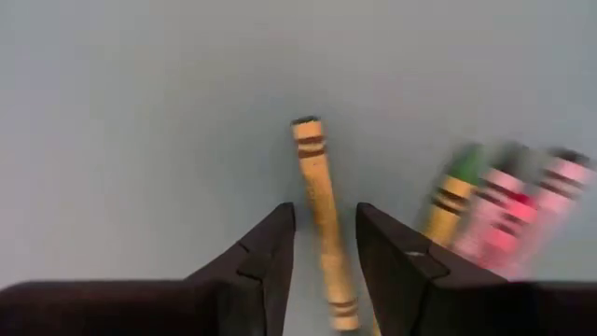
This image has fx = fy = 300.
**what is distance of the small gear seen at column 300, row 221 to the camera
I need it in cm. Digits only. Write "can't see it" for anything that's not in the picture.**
can't see it

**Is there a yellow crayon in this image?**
Yes

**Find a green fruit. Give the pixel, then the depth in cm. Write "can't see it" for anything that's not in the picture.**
can't see it

